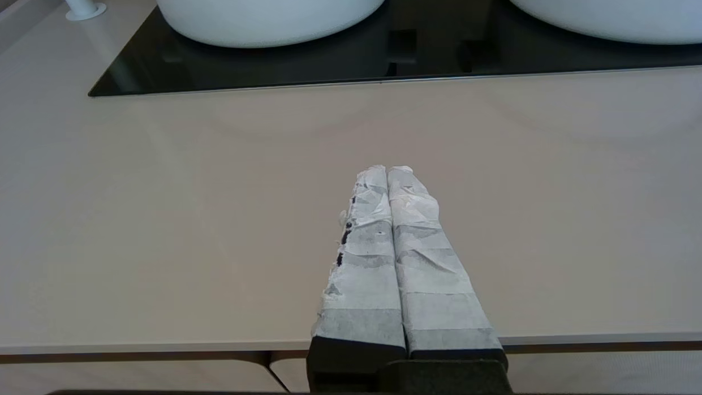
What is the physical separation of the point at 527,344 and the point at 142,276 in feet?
0.892

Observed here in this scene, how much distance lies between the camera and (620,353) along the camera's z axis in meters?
0.228

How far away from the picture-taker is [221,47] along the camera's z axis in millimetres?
468

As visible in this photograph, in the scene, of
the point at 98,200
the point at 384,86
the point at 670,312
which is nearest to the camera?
the point at 670,312

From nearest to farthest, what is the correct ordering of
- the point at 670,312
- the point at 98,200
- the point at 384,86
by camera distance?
the point at 670,312 → the point at 98,200 → the point at 384,86

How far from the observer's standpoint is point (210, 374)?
0.258 metres

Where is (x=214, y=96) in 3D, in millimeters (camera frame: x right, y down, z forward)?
(-151, -111, 408)

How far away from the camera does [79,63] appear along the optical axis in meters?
0.475

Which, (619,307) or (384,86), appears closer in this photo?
(619,307)

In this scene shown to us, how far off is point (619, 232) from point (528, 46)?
25.7 cm

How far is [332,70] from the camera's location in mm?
421

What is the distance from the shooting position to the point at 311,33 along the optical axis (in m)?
0.445

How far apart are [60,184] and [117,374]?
19.0cm

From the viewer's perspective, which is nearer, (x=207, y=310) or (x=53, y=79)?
(x=207, y=310)

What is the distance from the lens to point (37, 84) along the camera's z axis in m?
0.450

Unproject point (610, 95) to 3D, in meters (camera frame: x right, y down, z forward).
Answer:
(0.263, -0.103, 0.366)

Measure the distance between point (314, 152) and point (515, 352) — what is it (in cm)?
22.7

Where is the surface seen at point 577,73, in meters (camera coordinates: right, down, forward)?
(0.246, -0.135, 0.394)

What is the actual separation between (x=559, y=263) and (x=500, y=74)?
0.229 metres

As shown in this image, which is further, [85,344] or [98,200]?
[98,200]

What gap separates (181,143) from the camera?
0.364m

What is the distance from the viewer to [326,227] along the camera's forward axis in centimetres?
28.9

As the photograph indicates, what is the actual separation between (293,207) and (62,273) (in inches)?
7.13
